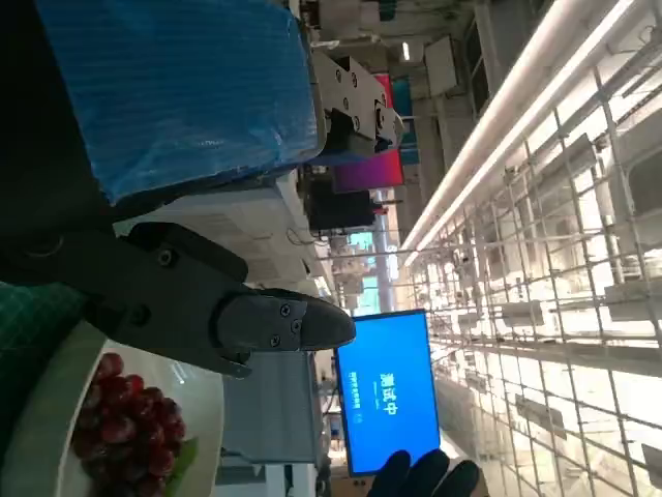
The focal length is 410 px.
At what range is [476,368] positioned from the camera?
5.434 metres

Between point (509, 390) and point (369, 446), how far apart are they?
4.023 metres

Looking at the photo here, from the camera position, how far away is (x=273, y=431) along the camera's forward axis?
1.114 metres

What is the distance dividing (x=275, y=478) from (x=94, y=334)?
3.727 ft

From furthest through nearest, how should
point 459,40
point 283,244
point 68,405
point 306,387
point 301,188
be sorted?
point 459,40 > point 283,244 > point 301,188 > point 306,387 > point 68,405

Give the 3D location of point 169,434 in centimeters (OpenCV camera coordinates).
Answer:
(-12.4, 14.2, 31.2)

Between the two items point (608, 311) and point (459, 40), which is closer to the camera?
point (608, 311)

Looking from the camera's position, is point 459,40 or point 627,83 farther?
point 459,40

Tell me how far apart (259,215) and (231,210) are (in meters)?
0.144

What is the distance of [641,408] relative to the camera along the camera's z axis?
2956mm

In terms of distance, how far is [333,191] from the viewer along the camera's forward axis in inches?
82.64

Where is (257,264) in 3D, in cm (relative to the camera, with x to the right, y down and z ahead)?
(-56.5, 10.5, 316.4)

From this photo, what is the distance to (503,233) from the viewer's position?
15.489ft

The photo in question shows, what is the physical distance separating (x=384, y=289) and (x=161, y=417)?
17.135ft

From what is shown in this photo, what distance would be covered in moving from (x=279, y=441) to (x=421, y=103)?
16.158 feet

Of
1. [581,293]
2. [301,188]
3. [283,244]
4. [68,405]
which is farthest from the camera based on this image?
[581,293]

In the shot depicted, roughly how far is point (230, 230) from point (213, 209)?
1.118ft

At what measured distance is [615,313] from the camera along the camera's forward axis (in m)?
3.071

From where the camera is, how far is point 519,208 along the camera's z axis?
4.371m

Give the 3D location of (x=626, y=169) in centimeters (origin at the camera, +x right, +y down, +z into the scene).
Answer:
(210.6, -58.0, 285.0)

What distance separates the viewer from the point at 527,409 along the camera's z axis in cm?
435.1

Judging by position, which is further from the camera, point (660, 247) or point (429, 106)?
point (429, 106)

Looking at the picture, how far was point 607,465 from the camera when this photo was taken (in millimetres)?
3375
